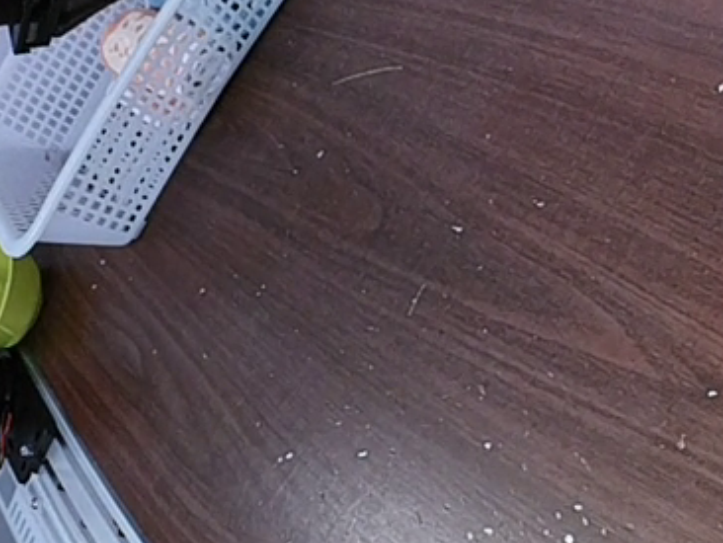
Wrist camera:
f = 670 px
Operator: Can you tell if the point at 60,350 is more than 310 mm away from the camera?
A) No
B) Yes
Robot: B
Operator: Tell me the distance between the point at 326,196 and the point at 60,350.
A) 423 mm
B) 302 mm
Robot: B
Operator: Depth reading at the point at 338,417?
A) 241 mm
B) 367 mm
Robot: B
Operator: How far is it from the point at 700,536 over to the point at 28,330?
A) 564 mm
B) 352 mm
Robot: A
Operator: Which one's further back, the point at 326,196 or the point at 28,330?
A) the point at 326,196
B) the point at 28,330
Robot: B
